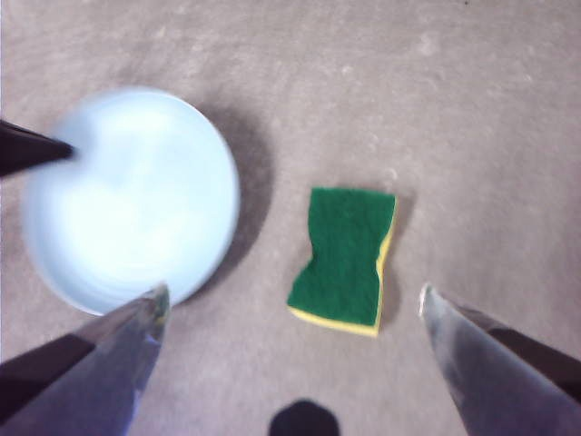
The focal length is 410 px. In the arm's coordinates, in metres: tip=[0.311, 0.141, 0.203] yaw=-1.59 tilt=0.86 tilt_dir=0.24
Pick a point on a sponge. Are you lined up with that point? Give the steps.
Sponge: pixel (338, 292)
Where the gripper would land, going straight down: (368, 362)
Error right in the image ≈ -0.015 m
Error up in the image ≈ 0.043 m
Image right, in the arm's axes = (cos(yaw), sin(yaw)) = (cos(-1.59), sin(-1.59)) = (-0.019, -1.000)
Image up, in the arm's axes = (-sin(yaw), cos(yaw)) = (1.000, -0.019)
Move = error right × image right + error up × image up = -0.015 × (-0.019, -1.000) + 0.043 × (1.000, -0.019) = (0.043, 0.014) m
New position = tip + move = (0.311, 0.141) + (0.043, 0.014) = (0.354, 0.155) m
Distance to move = √(0.043² + 0.014²) = 0.045 m
Lined up (within 0.02 m)? 0.045 ≥ 0.02, so no
